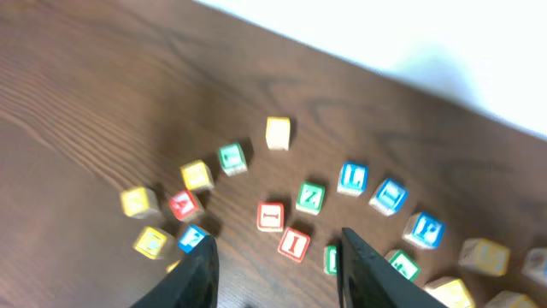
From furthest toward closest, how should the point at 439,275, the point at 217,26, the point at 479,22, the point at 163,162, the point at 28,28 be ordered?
the point at 28,28 → the point at 217,26 → the point at 163,162 → the point at 439,275 → the point at 479,22

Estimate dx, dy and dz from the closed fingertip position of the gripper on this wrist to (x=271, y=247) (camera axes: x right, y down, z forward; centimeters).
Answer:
(0.1, 8.7, 26.1)

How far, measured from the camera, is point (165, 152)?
0.413 meters

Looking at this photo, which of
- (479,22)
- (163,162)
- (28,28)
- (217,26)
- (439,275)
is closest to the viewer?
(479,22)

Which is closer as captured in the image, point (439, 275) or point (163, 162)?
point (439, 275)

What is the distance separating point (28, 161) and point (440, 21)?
60.5 centimetres

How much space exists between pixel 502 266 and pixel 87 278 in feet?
1.642

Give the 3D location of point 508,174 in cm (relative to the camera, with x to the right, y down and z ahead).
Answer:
(31.2, 2.9, 36.1)

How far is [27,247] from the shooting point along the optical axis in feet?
1.251

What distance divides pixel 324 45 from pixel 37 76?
500 millimetres

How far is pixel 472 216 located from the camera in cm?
34.8

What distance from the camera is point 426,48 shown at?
355 mm

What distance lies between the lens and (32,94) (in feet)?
1.542

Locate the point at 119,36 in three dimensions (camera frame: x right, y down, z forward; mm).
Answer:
(-275, -211, 498)

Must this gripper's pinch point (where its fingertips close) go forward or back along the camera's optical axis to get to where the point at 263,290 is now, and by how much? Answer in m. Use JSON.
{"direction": "forward", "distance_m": 0.245}

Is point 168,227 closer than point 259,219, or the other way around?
point 259,219

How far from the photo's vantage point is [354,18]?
1.219ft

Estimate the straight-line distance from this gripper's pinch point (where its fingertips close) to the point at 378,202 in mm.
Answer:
280

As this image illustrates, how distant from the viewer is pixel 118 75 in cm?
46.8

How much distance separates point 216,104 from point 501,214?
0.414 meters

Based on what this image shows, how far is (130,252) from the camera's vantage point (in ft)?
1.207

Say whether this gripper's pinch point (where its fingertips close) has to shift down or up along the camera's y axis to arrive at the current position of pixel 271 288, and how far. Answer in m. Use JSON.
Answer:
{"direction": "down", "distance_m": 0.132}

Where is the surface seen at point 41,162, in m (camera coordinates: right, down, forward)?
(-0.355, 0.014, 0.424)

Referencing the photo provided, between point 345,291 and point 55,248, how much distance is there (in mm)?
441

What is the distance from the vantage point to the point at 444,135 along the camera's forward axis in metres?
0.386

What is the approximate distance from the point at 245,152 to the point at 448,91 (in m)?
0.306
